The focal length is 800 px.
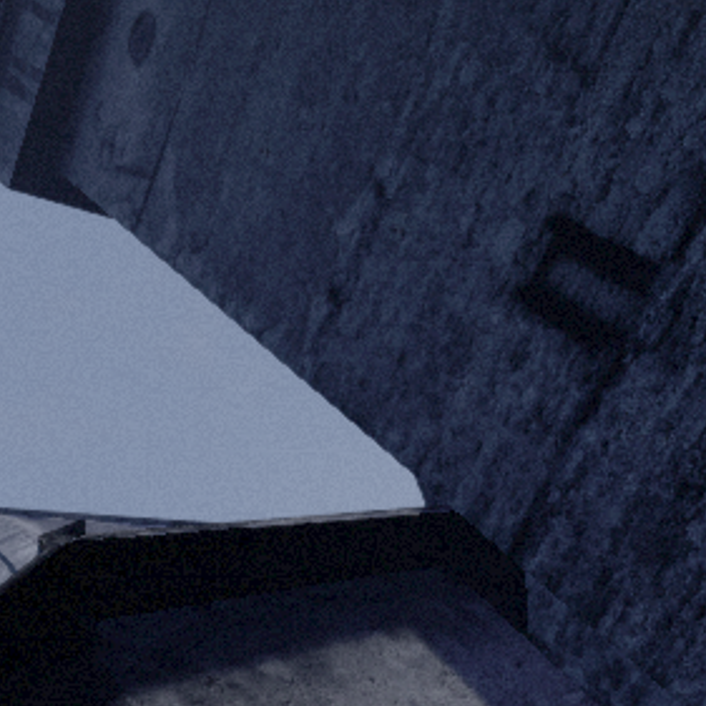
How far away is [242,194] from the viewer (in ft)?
24.2

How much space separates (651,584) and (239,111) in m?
5.36

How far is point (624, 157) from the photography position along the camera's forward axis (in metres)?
4.75

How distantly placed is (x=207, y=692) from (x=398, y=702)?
3.66ft

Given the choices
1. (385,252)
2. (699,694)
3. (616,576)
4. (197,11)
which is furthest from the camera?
(197,11)

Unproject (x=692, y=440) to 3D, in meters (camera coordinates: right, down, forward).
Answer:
(1.90, 0.49, 4.22)

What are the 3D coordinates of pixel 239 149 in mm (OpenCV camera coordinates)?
(-913, -1728, 7459)

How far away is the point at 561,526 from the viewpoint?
4.75 m

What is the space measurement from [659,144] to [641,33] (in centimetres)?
69

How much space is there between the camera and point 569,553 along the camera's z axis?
469 cm

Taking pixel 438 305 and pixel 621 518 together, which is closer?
pixel 621 518

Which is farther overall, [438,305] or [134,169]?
[134,169]

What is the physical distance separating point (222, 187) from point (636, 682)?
19.1 feet

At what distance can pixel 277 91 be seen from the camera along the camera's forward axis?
23.5ft

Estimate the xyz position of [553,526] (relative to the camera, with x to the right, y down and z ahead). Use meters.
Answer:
(1.26, 1.08, 4.78)

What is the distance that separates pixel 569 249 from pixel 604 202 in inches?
13.8

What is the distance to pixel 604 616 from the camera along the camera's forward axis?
4466mm

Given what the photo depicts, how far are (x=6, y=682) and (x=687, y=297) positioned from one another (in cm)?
403

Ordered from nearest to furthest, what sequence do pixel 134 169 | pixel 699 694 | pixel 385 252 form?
pixel 699 694 → pixel 385 252 → pixel 134 169

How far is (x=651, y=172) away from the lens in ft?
15.1

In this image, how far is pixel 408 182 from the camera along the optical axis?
5.99 m

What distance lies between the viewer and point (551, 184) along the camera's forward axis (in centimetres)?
510

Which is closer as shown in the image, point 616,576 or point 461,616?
point 616,576
